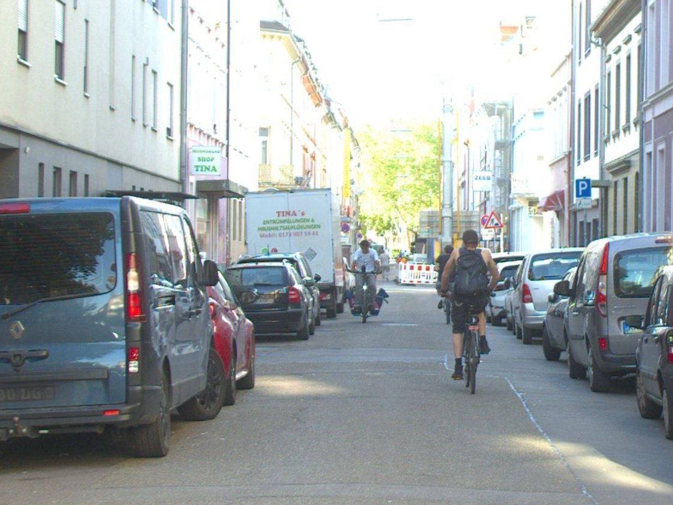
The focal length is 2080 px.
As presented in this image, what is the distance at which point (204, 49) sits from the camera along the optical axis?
184ft

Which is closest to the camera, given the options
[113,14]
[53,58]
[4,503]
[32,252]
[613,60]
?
[4,503]

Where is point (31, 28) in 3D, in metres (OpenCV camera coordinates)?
(-4.64, -3.37, 31.70)

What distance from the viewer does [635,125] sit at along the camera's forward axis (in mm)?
58367

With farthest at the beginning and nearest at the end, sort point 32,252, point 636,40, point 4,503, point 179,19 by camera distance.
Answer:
point 636,40 > point 179,19 > point 32,252 > point 4,503

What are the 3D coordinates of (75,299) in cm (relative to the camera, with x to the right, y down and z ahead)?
(-185, 33, 1473)

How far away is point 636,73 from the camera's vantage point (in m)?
58.4

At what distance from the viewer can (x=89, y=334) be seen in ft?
48.3

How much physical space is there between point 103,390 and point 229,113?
163 ft

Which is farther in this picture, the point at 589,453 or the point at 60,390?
the point at 589,453

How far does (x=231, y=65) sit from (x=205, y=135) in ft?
25.8

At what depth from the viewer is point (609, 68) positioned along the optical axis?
66180 mm

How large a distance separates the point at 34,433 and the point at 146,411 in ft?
2.62

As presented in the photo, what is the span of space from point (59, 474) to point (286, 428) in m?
3.91

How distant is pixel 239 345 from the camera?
20420 mm

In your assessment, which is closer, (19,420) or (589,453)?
(19,420)

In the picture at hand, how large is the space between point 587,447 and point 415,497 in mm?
4372

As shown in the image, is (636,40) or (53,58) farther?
(636,40)

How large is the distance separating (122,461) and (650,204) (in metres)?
38.8

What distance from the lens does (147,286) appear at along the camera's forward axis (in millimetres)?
14745

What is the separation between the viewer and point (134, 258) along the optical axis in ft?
48.4

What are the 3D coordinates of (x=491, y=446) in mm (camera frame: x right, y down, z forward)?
(1236, 1532, 16504)

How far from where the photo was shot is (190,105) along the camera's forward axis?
5421 cm
